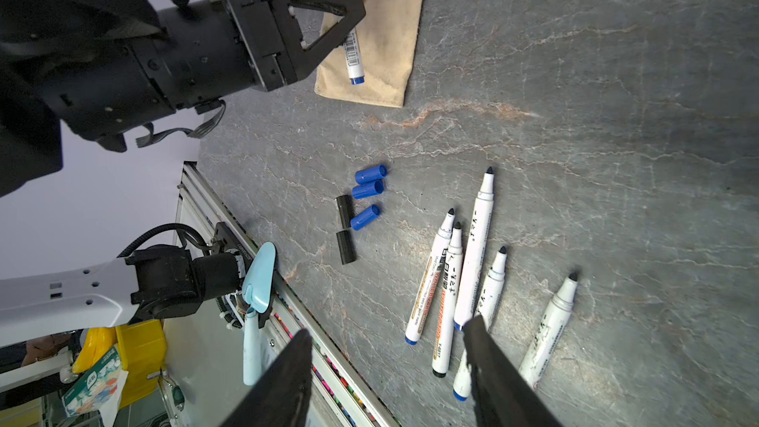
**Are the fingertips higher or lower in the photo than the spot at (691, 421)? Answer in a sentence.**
The fingertips are higher in the photo.

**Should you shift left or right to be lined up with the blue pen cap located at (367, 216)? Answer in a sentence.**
The lateral correction needed for the blue pen cap located at (367, 216) is to the left.

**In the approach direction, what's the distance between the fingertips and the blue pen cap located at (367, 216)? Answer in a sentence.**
Looking down the gripper's axis, the fingertips are behind the blue pen cap located at (367, 216) by 18.8 cm.

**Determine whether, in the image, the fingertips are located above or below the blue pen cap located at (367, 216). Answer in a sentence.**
The fingertips appear below the blue pen cap located at (367, 216) in the image.

